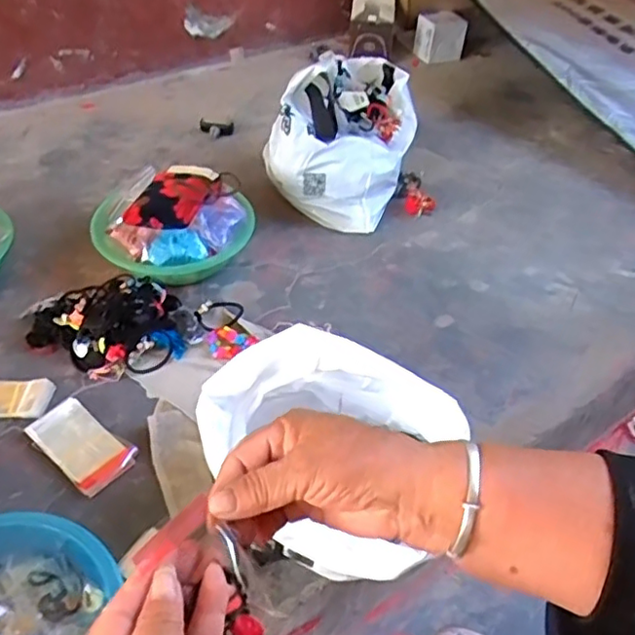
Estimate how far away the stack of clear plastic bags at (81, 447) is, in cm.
71.6
